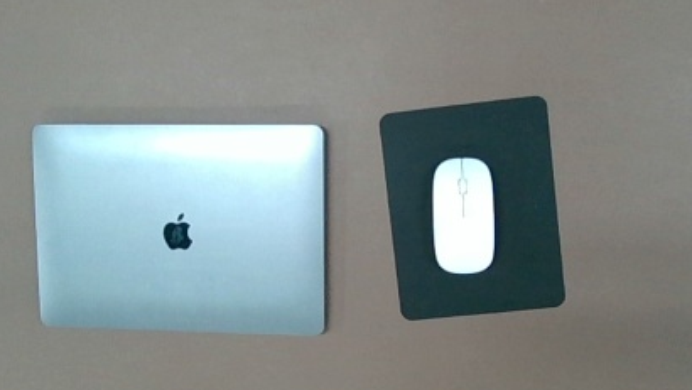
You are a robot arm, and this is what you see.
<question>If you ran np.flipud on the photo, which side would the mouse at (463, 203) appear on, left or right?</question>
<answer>right</answer>
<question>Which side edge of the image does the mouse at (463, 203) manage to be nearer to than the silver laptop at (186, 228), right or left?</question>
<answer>right</answer>
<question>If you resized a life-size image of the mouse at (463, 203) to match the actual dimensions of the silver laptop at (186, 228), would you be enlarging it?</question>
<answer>yes</answer>
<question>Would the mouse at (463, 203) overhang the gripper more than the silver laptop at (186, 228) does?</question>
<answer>no</answer>
